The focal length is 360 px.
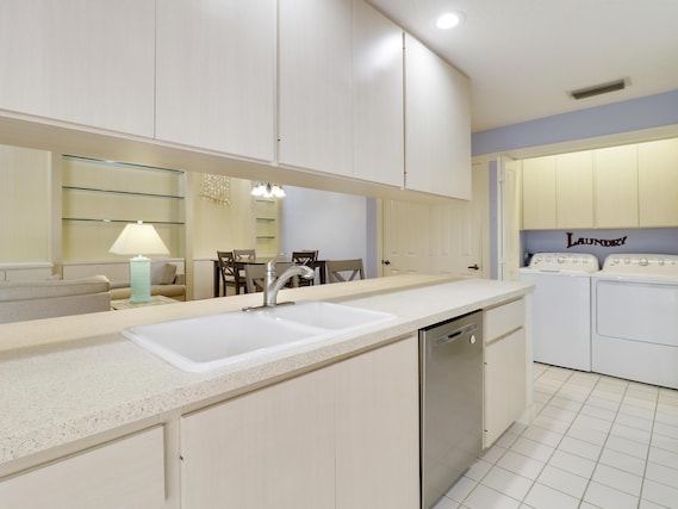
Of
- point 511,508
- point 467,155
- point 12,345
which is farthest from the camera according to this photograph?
point 467,155

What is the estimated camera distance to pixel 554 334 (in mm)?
3521

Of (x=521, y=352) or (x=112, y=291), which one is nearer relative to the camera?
(x=521, y=352)

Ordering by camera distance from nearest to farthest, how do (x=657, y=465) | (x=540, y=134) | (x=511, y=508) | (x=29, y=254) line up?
(x=511, y=508), (x=657, y=465), (x=540, y=134), (x=29, y=254)

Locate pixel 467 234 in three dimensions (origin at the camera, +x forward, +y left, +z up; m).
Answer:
(3.79, -1.33, 0.21)

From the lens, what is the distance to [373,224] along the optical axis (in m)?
4.50

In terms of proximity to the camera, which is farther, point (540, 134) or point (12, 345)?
point (540, 134)

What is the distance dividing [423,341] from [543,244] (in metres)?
3.43

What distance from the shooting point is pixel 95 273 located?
4.74 metres

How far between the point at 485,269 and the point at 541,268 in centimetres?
66

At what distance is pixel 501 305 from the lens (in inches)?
82.1

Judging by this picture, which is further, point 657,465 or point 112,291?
point 112,291

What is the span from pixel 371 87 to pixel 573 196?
9.84 ft

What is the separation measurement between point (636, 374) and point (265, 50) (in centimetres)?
374

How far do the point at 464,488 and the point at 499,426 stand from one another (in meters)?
0.44

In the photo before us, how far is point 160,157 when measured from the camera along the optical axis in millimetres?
1326

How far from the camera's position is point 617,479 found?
185 cm

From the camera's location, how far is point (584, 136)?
10.3 feet

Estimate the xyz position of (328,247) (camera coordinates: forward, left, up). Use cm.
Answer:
(563, 17, 11)

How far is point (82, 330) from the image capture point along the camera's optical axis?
47.5 inches

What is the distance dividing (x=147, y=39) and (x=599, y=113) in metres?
3.45

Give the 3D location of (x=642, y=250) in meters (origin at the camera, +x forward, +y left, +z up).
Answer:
(3.62, -2.98, 0.04)

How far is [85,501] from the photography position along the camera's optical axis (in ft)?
2.09
